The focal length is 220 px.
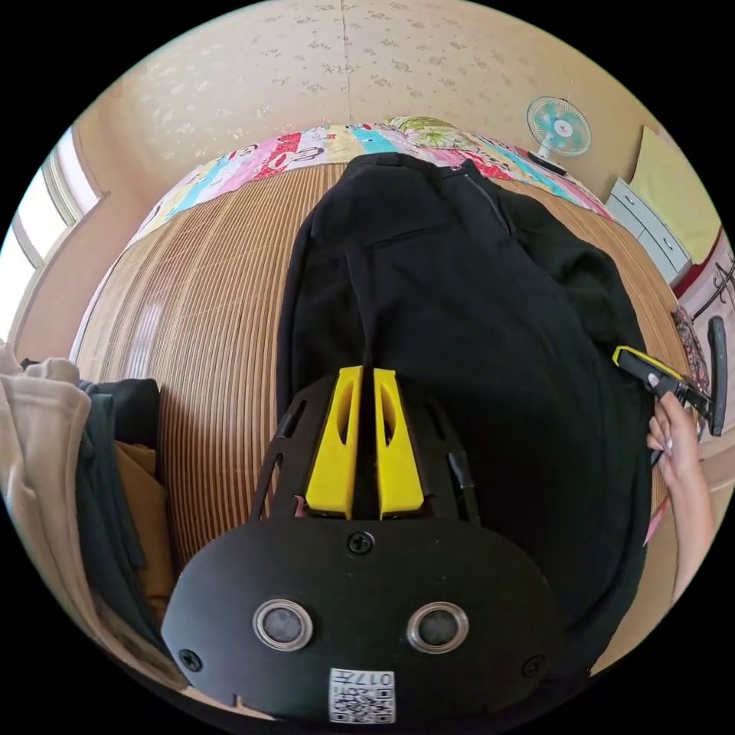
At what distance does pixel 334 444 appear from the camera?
0.08 metres

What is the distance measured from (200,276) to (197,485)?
0.850 ft

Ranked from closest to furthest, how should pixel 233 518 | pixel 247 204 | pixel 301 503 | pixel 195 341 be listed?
1. pixel 301 503
2. pixel 233 518
3. pixel 195 341
4. pixel 247 204

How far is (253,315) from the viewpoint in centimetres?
19.8

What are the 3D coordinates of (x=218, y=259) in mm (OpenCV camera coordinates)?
(-212, -160, 232)

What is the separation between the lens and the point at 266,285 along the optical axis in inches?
8.28

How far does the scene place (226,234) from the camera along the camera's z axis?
0.837 feet

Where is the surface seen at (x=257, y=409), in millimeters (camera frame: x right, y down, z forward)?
(-95, 29, 166)

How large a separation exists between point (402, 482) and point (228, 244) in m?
0.36

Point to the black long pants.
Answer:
(459, 306)

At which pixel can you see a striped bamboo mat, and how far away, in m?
(214, 306), 0.205 m

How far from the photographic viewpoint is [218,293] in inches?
8.31

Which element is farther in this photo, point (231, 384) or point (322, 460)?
point (231, 384)

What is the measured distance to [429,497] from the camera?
0.06 m

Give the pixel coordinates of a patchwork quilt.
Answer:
(306, 145)

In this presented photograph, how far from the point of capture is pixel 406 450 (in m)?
0.08

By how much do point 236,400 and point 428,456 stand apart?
6.55 inches

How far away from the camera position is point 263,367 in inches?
7.03

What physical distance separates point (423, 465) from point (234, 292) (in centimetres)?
25.9
